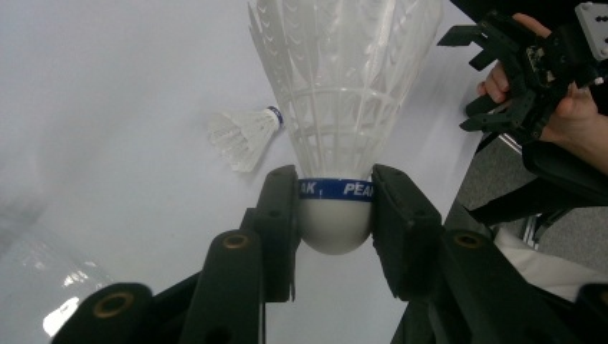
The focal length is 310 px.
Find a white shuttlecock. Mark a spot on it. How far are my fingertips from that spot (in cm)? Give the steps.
Where the fingertips would meet: at (331, 192), depth ≈ 11.4 cm
White shuttlecock: at (241, 131), depth ≈ 31.2 cm
Ahead = object depth - fingertip depth = 31.2 - 11.4 = 19.8 cm
Right of the fingertips ≈ -7.3 cm
Down from the fingertips ≈ -4.9 cm
Distance = √(ahead² + right² + down²) = √(19.8² + (-7.3)² + (-4.9)²) = 21.7 cm
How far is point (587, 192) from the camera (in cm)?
42.3
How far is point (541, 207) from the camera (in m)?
0.54
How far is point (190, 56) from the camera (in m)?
0.33
